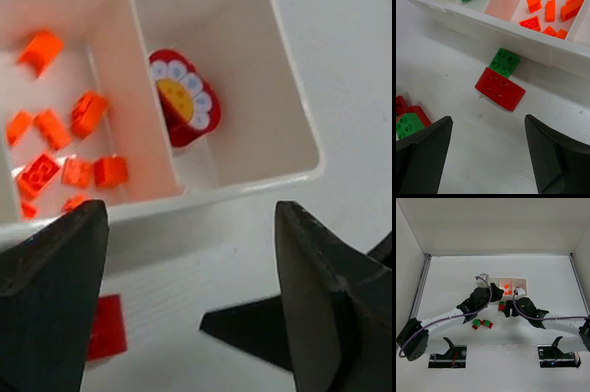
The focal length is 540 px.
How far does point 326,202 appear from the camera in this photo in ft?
1.47

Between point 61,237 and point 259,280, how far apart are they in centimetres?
29.1

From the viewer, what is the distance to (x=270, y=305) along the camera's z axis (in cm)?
27.4

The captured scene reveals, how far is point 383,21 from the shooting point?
56.8 cm

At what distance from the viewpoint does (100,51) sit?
342 millimetres

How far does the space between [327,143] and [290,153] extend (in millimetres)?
146

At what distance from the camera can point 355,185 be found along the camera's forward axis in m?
0.47

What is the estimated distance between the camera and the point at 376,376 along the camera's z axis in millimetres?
65

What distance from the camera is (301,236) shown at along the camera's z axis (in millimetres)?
117

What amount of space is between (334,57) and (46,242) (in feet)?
1.47

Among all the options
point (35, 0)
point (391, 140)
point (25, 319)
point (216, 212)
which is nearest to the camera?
point (25, 319)

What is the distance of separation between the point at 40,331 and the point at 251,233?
1.014 ft

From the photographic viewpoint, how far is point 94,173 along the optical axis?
333 mm

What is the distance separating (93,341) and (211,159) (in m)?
0.16

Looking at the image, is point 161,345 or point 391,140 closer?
point 161,345

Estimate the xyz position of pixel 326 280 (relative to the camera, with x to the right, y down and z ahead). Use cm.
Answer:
(2.2, 1.4, 9.2)

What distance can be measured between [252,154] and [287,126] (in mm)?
35

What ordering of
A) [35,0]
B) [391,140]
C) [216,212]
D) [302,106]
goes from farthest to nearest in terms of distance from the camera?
[391,140]
[216,212]
[302,106]
[35,0]

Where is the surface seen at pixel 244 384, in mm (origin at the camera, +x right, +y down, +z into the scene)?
(32, 123, 365)

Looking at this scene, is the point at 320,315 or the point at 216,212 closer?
the point at 320,315

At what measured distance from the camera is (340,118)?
48.5 cm

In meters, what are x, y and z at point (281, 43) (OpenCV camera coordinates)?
(0.053, -0.094, 0.328)

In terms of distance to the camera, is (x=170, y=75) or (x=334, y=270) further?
(x=170, y=75)
